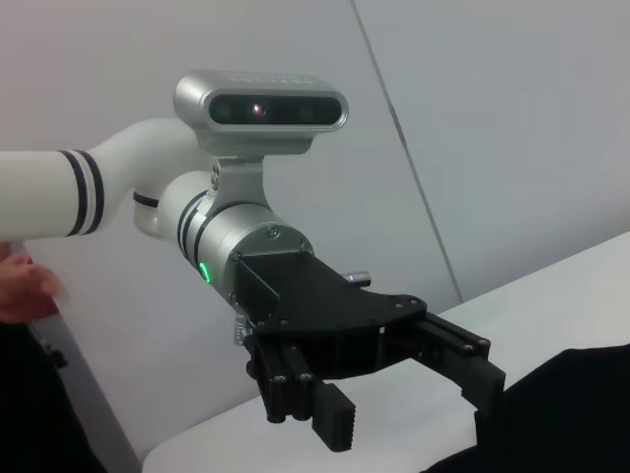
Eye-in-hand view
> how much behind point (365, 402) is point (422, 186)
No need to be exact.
16 cm
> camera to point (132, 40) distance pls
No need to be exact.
74 cm
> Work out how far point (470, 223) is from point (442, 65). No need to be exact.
18 cm
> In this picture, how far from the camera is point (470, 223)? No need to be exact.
84 cm
